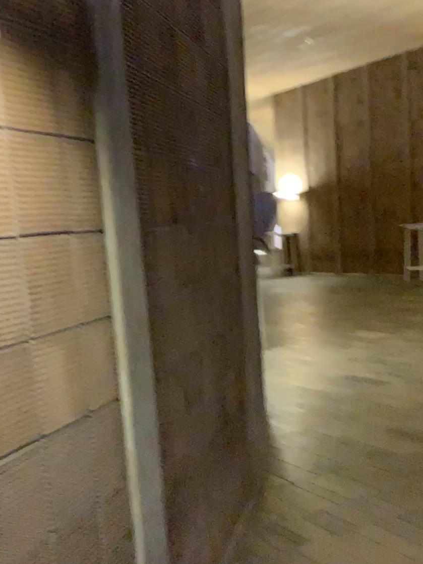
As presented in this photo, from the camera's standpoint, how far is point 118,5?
2564 millimetres

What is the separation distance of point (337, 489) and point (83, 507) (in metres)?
2.48

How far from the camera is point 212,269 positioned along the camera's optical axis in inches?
150

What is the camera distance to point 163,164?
313 centimetres

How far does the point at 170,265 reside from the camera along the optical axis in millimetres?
3156

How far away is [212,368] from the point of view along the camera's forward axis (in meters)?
3.77

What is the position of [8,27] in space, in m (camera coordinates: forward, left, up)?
(1.95, 0.48, 0.60)

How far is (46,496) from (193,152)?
1910 millimetres

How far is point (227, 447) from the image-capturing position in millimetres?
4130

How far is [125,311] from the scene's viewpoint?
2523 millimetres

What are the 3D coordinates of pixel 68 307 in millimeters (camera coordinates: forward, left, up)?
(2194, 391, -71)

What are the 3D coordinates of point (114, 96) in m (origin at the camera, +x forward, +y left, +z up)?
(2.48, 0.30, 0.56)

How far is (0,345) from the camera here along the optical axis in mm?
1864

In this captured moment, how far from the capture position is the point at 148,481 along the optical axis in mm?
2603
